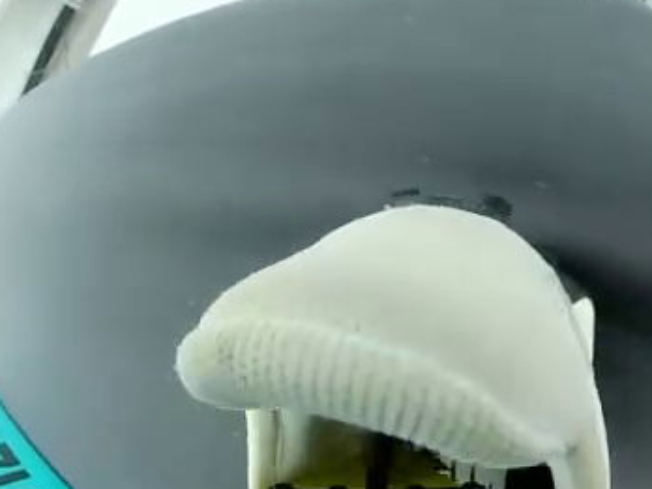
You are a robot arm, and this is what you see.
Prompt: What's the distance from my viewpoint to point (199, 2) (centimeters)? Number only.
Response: 147.5

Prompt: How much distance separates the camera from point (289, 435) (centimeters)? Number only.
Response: 8.5

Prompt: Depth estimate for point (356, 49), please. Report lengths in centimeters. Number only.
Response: 17.6

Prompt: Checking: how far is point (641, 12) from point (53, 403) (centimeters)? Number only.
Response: 46.5

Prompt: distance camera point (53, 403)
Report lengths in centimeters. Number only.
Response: 25.2

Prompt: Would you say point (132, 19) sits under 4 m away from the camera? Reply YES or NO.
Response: YES.

